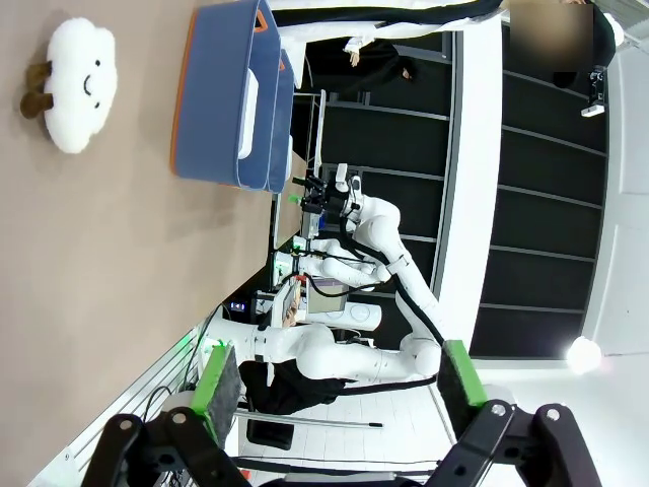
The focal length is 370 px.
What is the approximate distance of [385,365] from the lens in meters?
0.991

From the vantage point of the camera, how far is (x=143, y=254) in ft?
1.303

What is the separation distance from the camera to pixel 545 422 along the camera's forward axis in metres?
0.087

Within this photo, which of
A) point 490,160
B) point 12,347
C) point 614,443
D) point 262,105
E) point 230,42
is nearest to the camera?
point 12,347

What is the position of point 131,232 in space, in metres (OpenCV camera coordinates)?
(-0.212, -0.018, 0.367)

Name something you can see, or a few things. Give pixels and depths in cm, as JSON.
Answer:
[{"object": "cloud plush", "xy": [73, 81], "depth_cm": 19.1}, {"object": "basket", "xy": [208, 95], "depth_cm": 42.5}]

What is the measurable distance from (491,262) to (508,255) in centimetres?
24.2

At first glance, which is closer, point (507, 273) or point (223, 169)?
point (223, 169)

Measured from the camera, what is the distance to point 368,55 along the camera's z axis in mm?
2511

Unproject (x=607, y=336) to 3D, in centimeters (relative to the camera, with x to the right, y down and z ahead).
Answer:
(350.2, 107.7, 348.8)

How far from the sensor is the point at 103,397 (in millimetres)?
309

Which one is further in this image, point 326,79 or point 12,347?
point 326,79

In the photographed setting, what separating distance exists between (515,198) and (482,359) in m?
2.063

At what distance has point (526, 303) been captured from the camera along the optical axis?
4.129 metres

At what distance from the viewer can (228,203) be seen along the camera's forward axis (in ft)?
2.360

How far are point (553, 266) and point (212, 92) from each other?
473.1 cm

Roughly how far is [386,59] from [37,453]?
2.886 metres

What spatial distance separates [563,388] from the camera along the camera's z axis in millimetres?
3534
